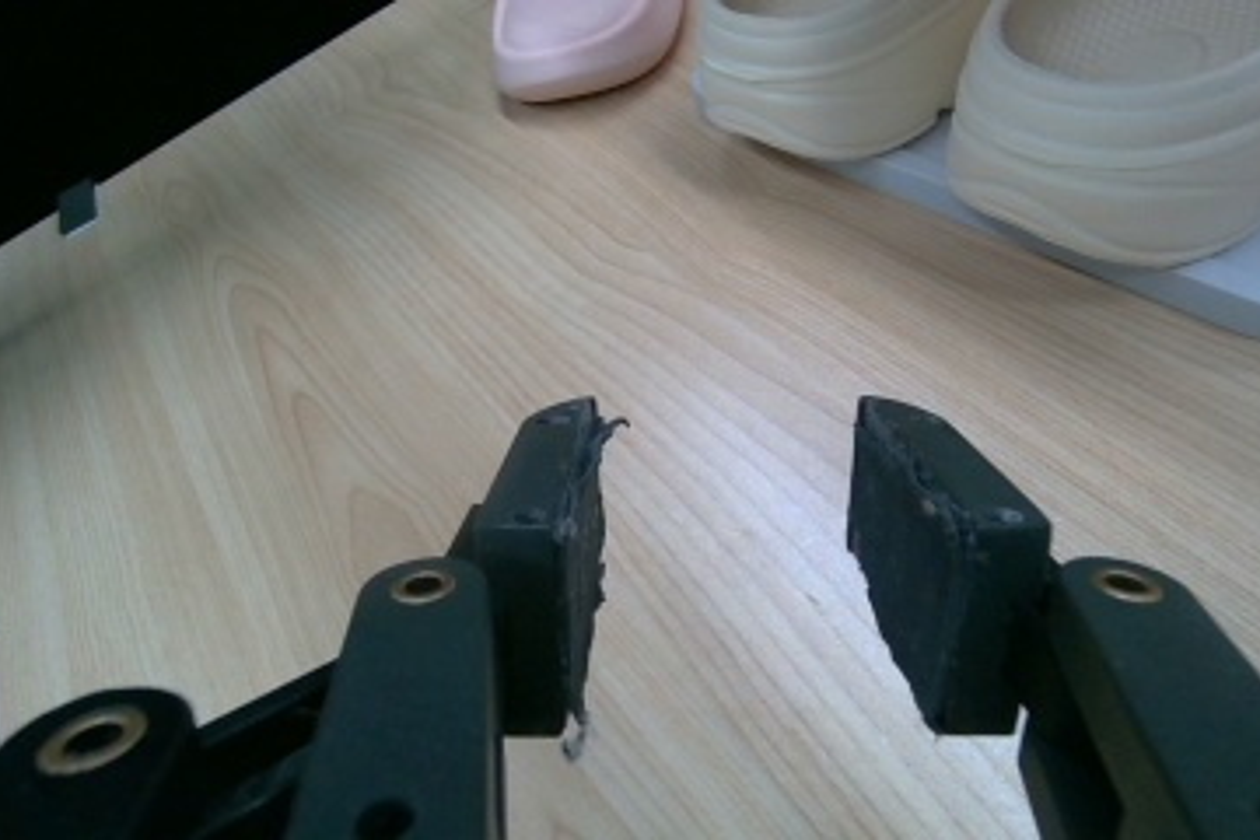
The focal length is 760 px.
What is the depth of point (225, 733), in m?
0.062
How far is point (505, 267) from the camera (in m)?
0.293
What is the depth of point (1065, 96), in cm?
17.9
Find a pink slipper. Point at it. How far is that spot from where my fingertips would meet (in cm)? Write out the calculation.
Where the fingertips would meet: at (727, 463), depth: about 11.2 cm
Pink slipper: at (572, 43), depth: about 32.0 cm
Forward = object depth - fingertip depth = 32.0 - 11.2 = 20.8 cm
Right of the fingertips: about -4.9 cm
Down from the fingertips: about -16.5 cm
Distance = sqrt(forward^2 + right^2 + down^2) = sqrt(20.8^2 + (-4.9)^2 + (-16.5)^2) = 27.0 cm
